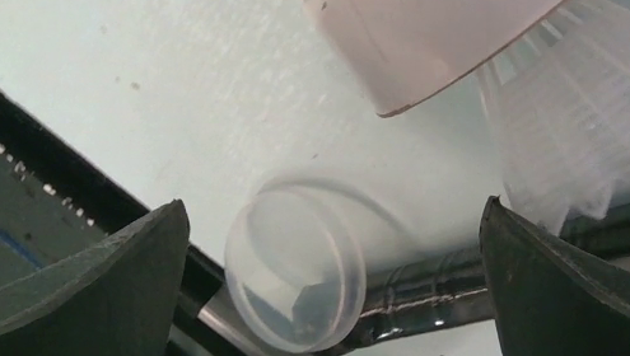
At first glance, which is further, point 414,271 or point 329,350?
point 329,350

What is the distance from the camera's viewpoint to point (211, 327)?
28.2 cm

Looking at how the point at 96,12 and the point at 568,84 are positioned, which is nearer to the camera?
the point at 568,84

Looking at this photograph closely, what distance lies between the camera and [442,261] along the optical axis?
0.197 metres

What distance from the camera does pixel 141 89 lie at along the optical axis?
0.744ft

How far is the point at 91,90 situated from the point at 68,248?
0.103 metres

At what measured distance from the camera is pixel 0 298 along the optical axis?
3.48 inches

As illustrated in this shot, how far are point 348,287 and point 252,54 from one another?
9.5cm

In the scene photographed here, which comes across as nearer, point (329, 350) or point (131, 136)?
point (329, 350)

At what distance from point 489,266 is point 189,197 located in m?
0.146

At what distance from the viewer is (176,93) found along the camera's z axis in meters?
0.220

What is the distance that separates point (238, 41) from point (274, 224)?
0.254 ft

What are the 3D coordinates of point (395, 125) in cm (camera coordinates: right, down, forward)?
(2.8, -1.8, 18.8)

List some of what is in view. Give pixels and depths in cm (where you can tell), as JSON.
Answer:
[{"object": "white feather shuttlecock", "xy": [609, 116], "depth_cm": 15.7}, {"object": "clear round cap", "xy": [297, 282]}]

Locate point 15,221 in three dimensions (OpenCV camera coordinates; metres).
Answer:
(-0.164, 0.024, 0.308)

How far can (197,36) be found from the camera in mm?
202

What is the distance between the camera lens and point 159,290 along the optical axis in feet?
0.421

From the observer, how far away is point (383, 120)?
0.188 m
